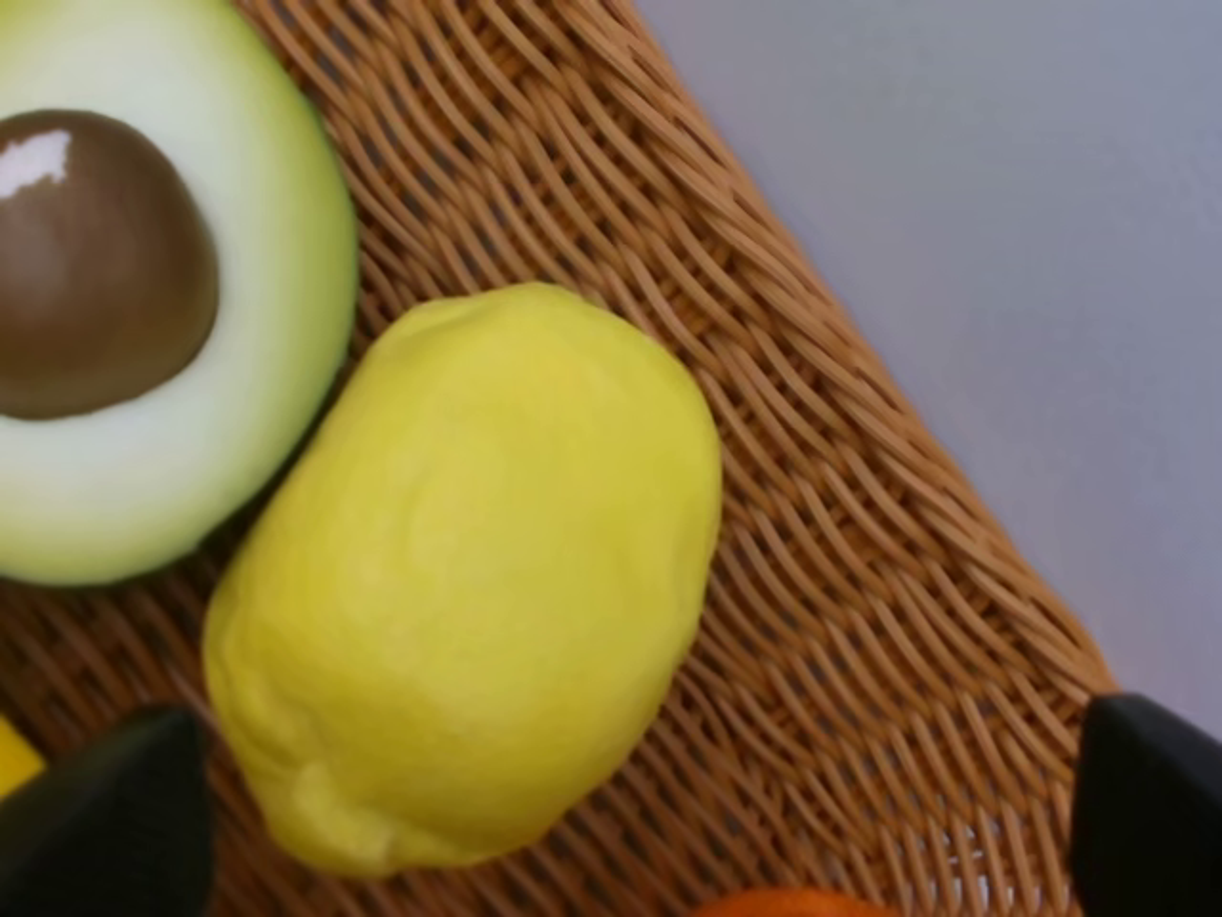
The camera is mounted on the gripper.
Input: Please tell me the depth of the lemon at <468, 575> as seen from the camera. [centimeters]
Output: 13.3 centimeters
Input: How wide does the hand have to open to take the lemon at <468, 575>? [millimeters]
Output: 55 millimeters
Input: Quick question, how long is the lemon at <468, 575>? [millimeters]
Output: 81 millimeters
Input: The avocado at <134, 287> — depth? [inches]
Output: 5.3 inches
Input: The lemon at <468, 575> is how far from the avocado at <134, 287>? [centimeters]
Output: 5.1 centimeters
